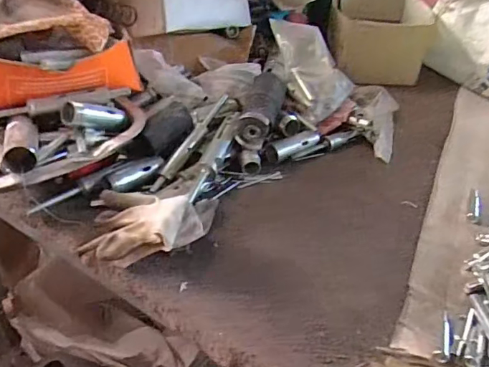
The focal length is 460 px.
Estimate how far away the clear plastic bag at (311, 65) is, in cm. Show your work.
Edge pixels: (270, 19), (331, 114)
True size ≈ 15.1 cm
Size in pixels = √((331 − 270)² + (114 − 19)²) = 113 px
Distance = focal length × true size / size in pixels = 460 × 15.1 / 113 = 61.5 cm
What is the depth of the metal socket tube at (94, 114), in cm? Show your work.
Edge pixels: (60, 111), (129, 122)
True size ≈ 7.2 cm
Size in pixels = √((129 − 60)² + (122 − 111)²) = 70 px
Distance = focal length × true size / size in pixels = 460 × 7.2 / 70 = 47.3 cm
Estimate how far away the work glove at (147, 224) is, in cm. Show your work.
Edge pixels: (77, 252), (218, 200)
True size ≈ 13.6 cm
Size in pixels = √((218 − 77)² + (252 − 200)²) = 150 px
Distance = focal length × true size / size in pixels = 460 × 13.6 / 150 = 41.7 cm
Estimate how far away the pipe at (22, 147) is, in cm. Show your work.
Edge pixels: (23, 115), (18, 173)
True size ≈ 5.6 cm
Size in pixels = √((23 − 18)² + (173 − 115)²) = 58 px
Distance = focal length × true size / size in pixels = 460 × 5.6 / 58 = 44.4 cm
